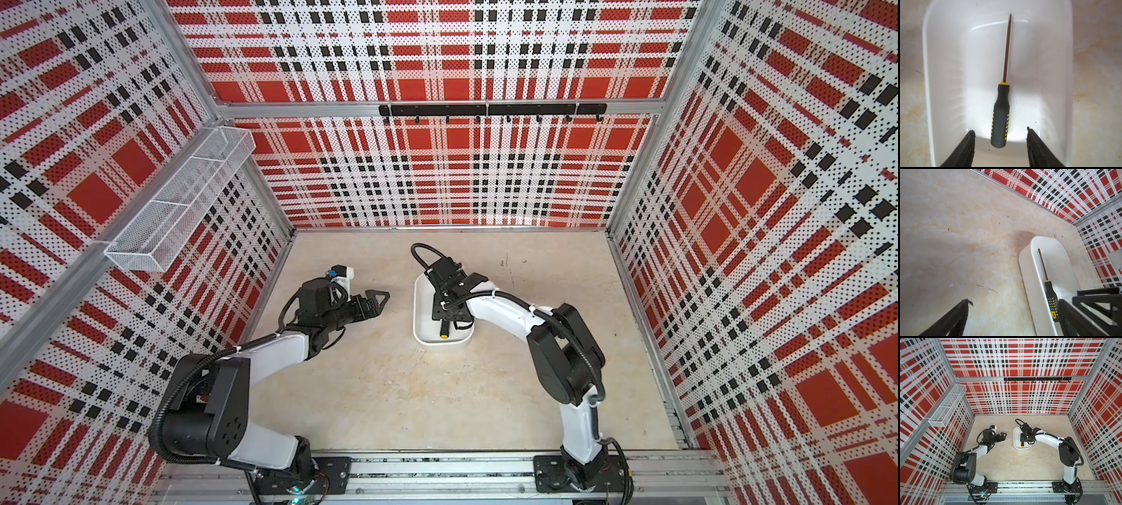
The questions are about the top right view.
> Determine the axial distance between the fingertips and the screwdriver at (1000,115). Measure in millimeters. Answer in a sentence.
Ignoring sideways offset, the screwdriver at (1000,115) is ahead of the fingertips along the tool axis by 43 millimeters.
